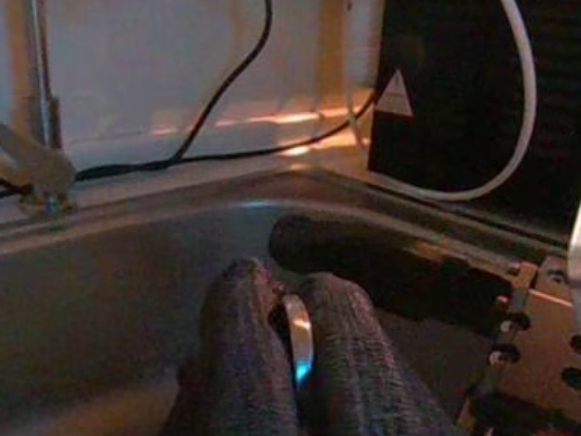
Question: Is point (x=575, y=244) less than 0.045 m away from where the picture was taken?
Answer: no

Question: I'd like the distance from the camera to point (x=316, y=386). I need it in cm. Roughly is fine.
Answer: 7 cm

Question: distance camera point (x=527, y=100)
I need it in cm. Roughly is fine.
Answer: 41 cm

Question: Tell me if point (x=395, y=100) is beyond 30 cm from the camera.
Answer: yes

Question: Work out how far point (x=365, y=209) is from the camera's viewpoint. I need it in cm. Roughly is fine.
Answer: 54 cm

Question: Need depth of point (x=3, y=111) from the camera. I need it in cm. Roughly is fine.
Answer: 47 cm

